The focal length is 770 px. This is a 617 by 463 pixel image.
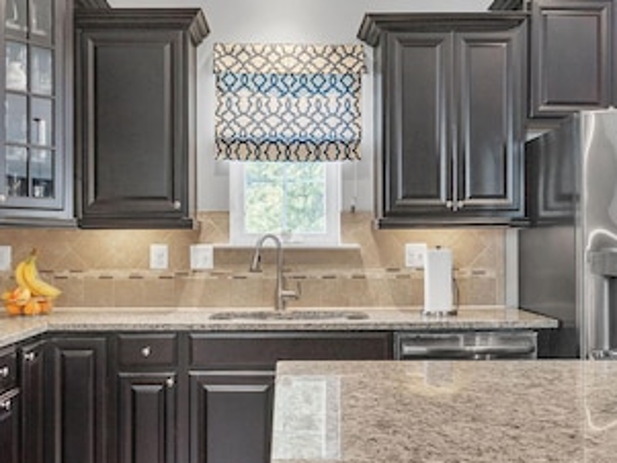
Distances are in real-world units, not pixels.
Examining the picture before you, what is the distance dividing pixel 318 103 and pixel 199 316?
1.24 metres

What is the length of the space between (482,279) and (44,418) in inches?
89.5

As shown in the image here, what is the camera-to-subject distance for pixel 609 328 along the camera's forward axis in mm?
3168

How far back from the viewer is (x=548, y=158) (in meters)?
3.51

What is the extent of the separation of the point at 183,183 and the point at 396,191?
3.32 ft

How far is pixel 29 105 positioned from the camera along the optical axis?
3.41m

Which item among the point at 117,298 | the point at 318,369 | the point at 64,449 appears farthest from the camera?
the point at 117,298

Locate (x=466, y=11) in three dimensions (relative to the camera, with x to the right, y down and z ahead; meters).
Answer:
(0.82, -1.15, 4.11)

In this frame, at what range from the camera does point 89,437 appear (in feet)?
10.7

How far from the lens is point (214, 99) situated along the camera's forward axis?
13.2 feet

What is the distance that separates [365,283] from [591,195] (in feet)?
4.22

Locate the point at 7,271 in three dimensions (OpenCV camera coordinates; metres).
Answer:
(-1.53, 0.20, 3.89)

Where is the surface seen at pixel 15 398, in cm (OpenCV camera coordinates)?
(-112, 64, 290)

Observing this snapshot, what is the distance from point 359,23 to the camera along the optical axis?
410 cm

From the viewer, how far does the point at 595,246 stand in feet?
10.4

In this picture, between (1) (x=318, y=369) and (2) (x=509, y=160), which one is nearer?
(1) (x=318, y=369)

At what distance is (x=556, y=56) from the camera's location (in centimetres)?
375

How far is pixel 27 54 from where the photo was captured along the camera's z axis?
3406 millimetres

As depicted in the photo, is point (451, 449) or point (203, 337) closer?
point (451, 449)

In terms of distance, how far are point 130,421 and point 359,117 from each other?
190cm

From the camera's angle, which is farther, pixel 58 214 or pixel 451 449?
pixel 58 214

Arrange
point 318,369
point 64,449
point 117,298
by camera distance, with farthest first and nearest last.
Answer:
point 117,298 → point 64,449 → point 318,369

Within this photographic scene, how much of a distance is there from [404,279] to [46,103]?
196cm
